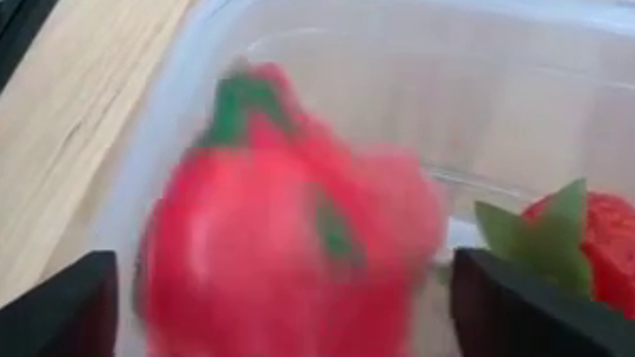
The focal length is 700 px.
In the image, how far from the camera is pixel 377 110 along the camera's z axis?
18.7 centimetres

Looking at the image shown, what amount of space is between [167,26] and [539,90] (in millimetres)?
106

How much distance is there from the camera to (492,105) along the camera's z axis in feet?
0.607

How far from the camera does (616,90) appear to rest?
0.601ft

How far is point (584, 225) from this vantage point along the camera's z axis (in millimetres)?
136

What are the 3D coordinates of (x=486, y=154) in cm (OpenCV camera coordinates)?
(4.1, -0.6, 18.0)

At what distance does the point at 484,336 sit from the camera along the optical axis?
0.325 feet

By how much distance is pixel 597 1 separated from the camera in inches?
5.24

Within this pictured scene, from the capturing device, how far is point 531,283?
0.095 meters

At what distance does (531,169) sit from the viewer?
0.582 feet

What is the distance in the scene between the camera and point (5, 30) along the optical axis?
8.36 inches

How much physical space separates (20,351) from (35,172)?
0.446 ft

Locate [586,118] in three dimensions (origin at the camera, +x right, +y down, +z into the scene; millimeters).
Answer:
(65, -15, 181)

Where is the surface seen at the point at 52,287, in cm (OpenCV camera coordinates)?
(-3.4, 1.4, 8.6)

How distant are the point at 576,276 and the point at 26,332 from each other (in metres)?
0.098

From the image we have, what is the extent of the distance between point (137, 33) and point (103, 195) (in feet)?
0.176

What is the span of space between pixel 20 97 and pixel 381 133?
0.110 meters

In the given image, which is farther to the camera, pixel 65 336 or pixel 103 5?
pixel 103 5

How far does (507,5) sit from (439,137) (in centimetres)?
5.3
